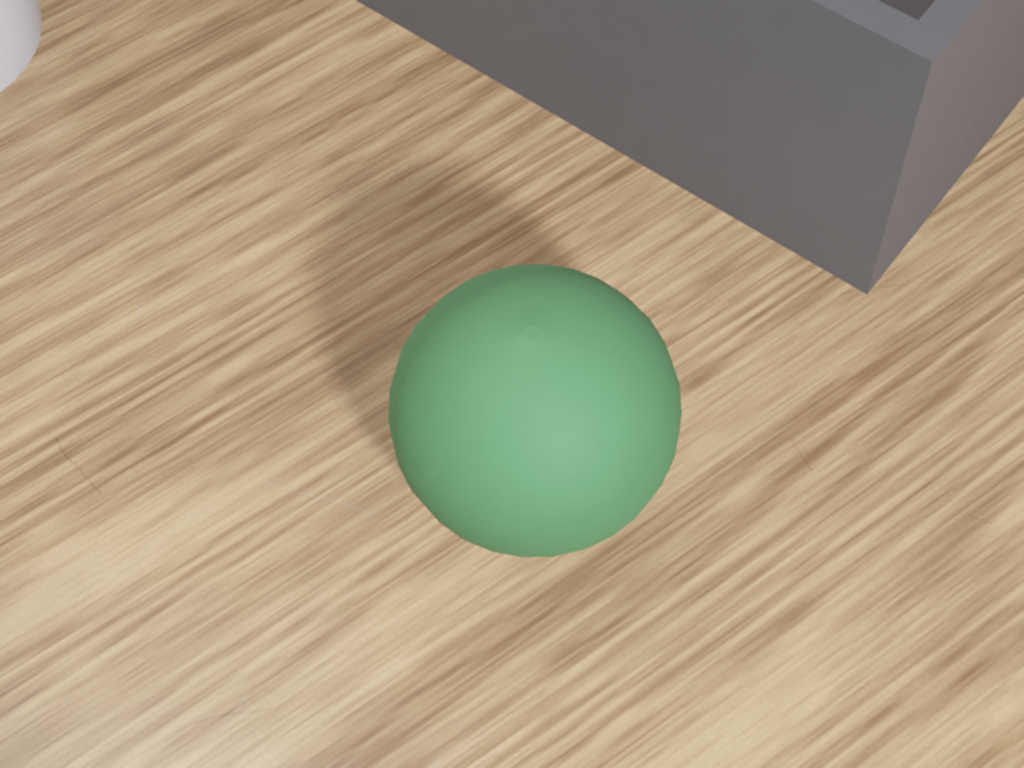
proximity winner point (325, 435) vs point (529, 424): Point (529, 424).
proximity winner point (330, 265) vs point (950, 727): Point (950, 727).
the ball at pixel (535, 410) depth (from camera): 28.6 cm.
